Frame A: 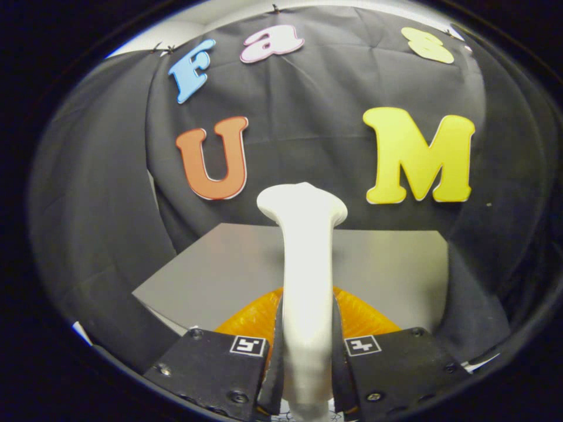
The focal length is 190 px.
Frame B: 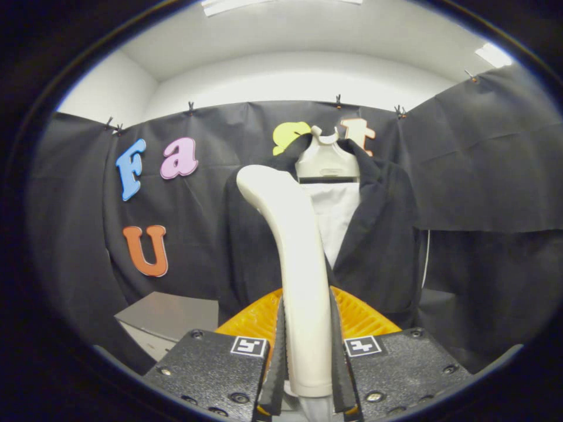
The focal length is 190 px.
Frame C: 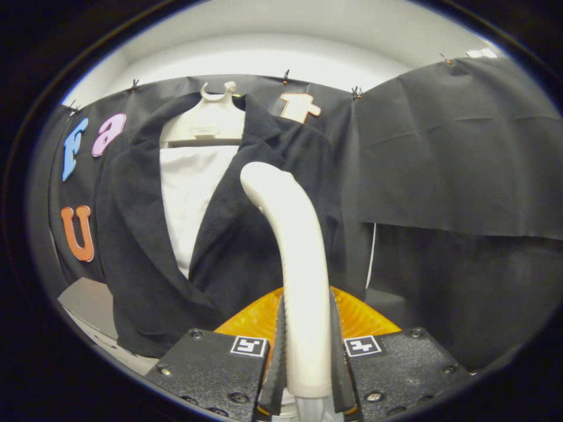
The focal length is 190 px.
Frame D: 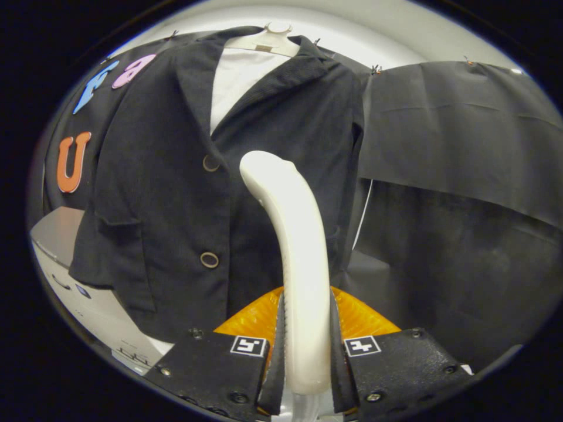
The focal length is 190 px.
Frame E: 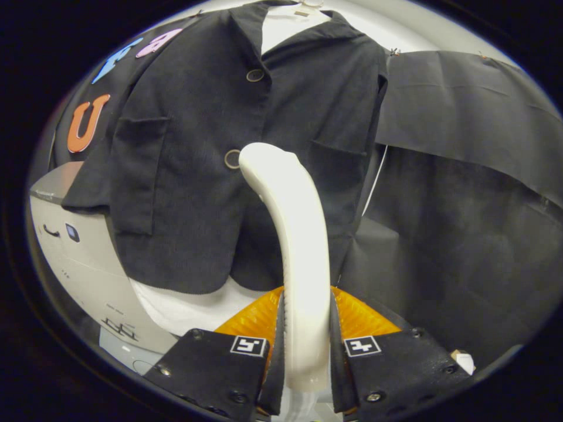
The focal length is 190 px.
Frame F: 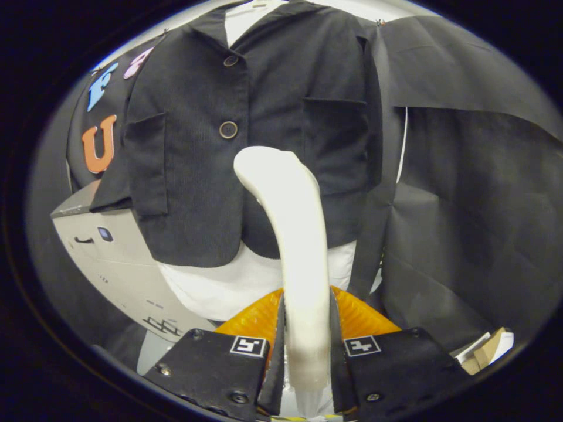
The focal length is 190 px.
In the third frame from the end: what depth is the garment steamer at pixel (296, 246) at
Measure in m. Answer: 0.115 metres.
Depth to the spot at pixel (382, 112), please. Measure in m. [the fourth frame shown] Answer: 0.586 metres.
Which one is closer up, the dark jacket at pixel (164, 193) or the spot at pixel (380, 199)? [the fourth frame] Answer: The dark jacket at pixel (164, 193).
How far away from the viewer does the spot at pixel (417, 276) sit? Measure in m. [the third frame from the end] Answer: 0.446 metres.
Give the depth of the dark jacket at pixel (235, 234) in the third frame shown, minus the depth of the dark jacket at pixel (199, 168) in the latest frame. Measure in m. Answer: 0.050 metres.
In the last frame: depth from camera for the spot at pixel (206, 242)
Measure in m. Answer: 0.197 metres.
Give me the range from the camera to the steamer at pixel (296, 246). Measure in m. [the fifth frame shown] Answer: 0.115 metres.
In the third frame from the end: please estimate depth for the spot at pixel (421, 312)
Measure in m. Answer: 0.391 metres.
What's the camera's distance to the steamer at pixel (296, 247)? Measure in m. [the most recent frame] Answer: 0.116 metres.
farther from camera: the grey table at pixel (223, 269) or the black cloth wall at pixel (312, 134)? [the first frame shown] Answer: The black cloth wall.
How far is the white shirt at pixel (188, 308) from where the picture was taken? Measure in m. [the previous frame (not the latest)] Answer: 0.200 metres.
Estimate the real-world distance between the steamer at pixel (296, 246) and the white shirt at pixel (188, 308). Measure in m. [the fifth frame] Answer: 0.207 metres.
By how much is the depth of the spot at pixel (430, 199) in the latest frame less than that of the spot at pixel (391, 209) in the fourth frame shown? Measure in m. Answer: 0.109 metres.
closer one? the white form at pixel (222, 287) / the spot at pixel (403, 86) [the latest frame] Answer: The white form at pixel (222, 287).
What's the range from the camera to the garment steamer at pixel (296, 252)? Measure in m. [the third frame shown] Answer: 0.112 metres.
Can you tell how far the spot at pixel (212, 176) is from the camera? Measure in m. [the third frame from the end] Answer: 0.166 metres.
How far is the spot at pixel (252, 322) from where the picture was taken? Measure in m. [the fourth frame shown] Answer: 0.090 metres.
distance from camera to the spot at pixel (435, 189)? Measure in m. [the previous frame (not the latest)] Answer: 0.433 metres.
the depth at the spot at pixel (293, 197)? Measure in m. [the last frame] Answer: 0.124 metres.
